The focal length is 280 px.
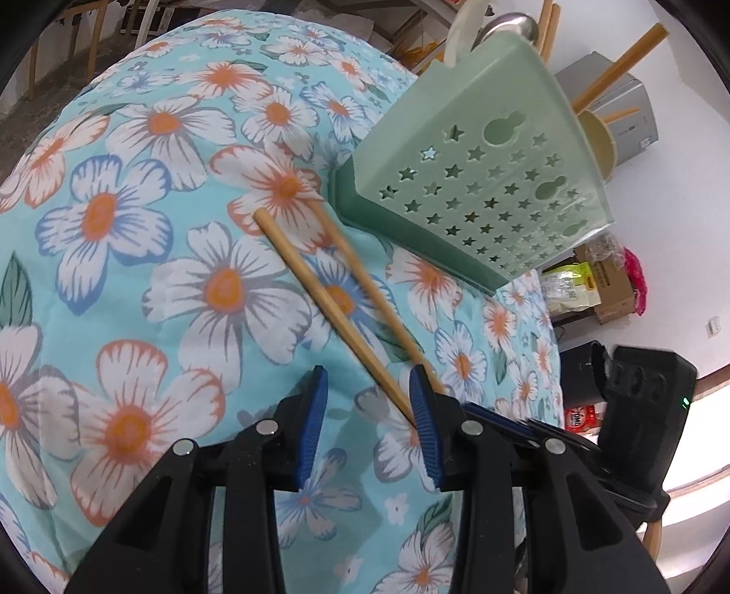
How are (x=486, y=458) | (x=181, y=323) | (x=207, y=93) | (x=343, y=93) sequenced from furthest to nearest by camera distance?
(x=343, y=93) → (x=207, y=93) → (x=181, y=323) → (x=486, y=458)

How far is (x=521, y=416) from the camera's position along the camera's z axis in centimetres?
21.6

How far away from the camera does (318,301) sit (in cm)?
12.5

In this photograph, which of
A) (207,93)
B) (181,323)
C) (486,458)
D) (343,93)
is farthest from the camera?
(343,93)

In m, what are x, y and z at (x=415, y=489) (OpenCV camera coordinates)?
(0.027, 0.101, 0.122)

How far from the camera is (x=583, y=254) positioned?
1.361 metres

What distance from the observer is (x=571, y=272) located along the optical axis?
1.322 m

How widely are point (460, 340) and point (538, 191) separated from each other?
0.375 ft

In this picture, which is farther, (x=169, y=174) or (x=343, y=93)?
(x=343, y=93)

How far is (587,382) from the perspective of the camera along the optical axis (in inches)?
43.34

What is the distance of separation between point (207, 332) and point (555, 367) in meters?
0.403

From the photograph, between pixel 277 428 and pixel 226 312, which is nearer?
pixel 277 428

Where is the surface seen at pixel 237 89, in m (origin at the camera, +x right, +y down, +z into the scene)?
(-0.079, -0.131, 0.129)

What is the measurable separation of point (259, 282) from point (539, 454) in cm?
11.8

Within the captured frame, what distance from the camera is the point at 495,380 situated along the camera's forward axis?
8.03 inches

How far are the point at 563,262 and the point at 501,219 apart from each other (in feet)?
5.508

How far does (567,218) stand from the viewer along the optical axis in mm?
163

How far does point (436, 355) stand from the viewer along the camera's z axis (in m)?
0.166

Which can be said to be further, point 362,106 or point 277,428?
point 362,106

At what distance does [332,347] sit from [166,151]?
0.121 m

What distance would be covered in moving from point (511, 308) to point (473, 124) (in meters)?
0.208

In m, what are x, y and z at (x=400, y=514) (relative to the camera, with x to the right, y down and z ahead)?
(0.018, 0.109, 0.112)

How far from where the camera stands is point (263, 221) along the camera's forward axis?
0.395ft
